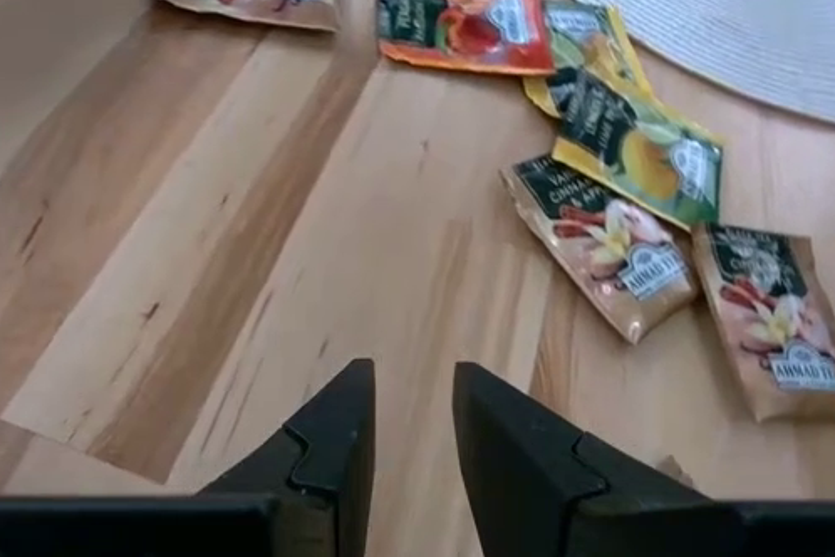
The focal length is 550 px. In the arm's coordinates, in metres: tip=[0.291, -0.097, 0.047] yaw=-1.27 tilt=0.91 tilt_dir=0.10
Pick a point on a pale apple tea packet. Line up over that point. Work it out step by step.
Pale apple tea packet: pixel (793, 358)
Where the gripper would land: (367, 450)
Error right in the picture ≈ 0.149 m
Error up in the picture ≈ 0.038 m
Picture right, in the arm's axes = (cos(yaw), sin(yaw)) = (cos(-1.27), sin(-1.27)) = (0.296, -0.955)
Picture up, in the arm's axes = (-sin(yaw), cos(yaw)) = (0.955, 0.296)
Move = error right × picture right + error up × picture up = 0.149 × (0.296, -0.955) + 0.038 × (0.955, 0.296) = (0.080, -0.131) m
New position = tip + move = (0.291, -0.097) + (0.080, -0.131) = (0.371, -0.228) m
Length of the move = √(0.080² + (-0.131)²) = 0.153 m
Already lined up (within 0.02 m)? 0.153 ≥ 0.02, so no
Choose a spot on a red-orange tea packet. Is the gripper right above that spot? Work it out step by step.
Red-orange tea packet: pixel (461, 29)
Where the gripper would land: (367, 450)
Error right in the picture ≈ 0.035 m
Error up in the picture ≈ 0.177 m
Picture right, in the arm's axes = (cos(yaw), sin(yaw)) = (cos(-1.27), sin(-1.27)) = (0.296, -0.955)
Picture up, in the arm's axes = (-sin(yaw), cos(yaw)) = (0.955, 0.296)
Move = error right × picture right + error up × picture up = 0.035 × (0.296, -0.955) + 0.177 × (0.955, 0.296) = (0.179, 0.019) m
New position = tip + move = (0.291, -0.097) + (0.179, 0.019) = (0.470, -0.078) m
Length of the move = √(0.179² + 0.019²) = 0.180 m
Lined up (within 0.02 m)? 0.180 ≥ 0.02, so no
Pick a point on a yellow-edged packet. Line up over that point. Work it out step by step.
Yellow-edged packet: pixel (629, 141)
Where the gripper would land: (367, 450)
Error right in the picture ≈ 0.101 m
Error up in the picture ≈ 0.125 m
Picture right, in the arm's axes = (cos(yaw), sin(yaw)) = (cos(-1.27), sin(-1.27)) = (0.296, -0.955)
Picture up, in the arm's axes = (-sin(yaw), cos(yaw)) = (0.955, 0.296)
Move = error right × picture right + error up × picture up = 0.101 × (0.296, -0.955) + 0.125 × (0.955, 0.296) = (0.149, -0.059) m
New position = tip + move = (0.291, -0.097) + (0.149, -0.059) = (0.440, -0.156) m
Length of the move = √(0.149² + (-0.059)²) = 0.160 m
Already lined up (within 0.02 m)? 0.160 ≥ 0.02, so no
